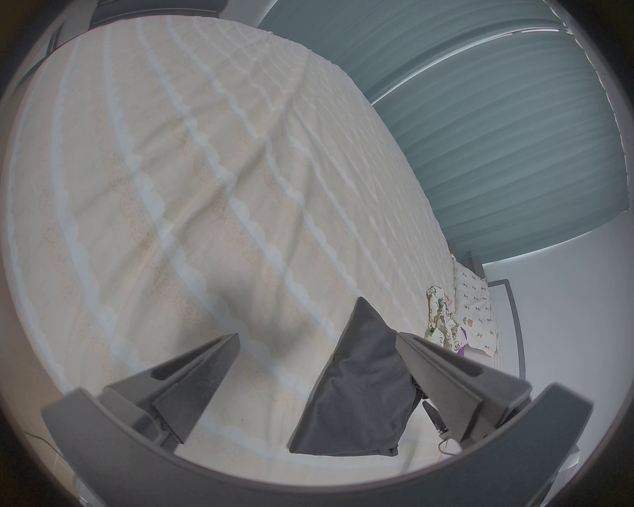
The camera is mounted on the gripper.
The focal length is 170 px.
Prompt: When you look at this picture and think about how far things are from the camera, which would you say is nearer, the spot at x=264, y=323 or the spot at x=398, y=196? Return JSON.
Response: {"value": "spot at x=264, y=323"}

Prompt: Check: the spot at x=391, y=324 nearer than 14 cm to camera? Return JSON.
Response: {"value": false}

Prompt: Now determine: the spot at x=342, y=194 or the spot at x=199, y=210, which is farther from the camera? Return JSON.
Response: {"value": "spot at x=342, y=194"}

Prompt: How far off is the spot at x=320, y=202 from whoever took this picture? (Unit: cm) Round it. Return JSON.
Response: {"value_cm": 25}

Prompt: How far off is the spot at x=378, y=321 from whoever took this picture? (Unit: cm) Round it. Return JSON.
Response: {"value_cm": 25}

